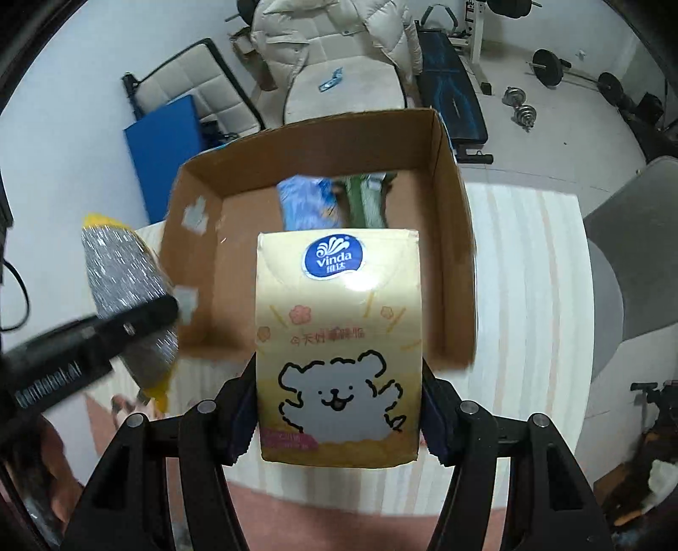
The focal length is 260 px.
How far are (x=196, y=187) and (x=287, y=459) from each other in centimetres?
37.1

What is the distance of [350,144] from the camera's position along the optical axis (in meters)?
0.302

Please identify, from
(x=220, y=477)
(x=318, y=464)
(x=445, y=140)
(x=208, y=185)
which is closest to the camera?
(x=220, y=477)

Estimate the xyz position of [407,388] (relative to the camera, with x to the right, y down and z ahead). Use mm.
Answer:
(24, 36, 85)

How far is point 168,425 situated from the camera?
0.062 metres

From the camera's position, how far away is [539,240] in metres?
0.277

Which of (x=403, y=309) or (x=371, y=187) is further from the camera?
(x=371, y=187)

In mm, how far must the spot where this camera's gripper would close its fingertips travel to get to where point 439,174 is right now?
241

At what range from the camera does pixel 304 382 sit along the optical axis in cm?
8.6

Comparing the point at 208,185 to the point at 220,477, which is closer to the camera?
the point at 220,477

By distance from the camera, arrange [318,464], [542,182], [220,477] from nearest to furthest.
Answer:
[220,477] < [318,464] < [542,182]

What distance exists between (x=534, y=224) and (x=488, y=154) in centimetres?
91.5

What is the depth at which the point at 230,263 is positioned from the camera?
1.186ft

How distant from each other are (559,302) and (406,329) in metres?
0.323

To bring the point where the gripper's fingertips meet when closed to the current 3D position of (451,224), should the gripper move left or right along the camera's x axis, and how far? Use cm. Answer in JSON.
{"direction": "right", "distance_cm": 11.3}

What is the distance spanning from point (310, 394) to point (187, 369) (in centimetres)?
37.6

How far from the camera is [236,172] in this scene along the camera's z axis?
1.110 feet

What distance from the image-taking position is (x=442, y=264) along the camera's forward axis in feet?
0.945

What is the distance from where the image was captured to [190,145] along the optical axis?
0.679m

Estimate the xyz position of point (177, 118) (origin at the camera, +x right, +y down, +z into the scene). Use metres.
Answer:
(-0.546, -0.565, 0.622)

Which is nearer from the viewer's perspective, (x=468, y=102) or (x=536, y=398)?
(x=536, y=398)

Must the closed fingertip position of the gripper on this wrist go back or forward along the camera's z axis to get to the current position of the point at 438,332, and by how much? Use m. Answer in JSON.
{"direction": "forward", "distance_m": 0.154}

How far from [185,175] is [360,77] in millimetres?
787

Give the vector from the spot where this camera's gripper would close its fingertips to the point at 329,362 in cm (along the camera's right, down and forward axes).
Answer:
(-0.4, -1.0, -4.3)

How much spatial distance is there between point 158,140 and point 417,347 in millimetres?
1016

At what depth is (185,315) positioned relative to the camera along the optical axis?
308 millimetres

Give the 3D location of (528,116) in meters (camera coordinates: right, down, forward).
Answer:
(0.968, -0.865, 0.857)
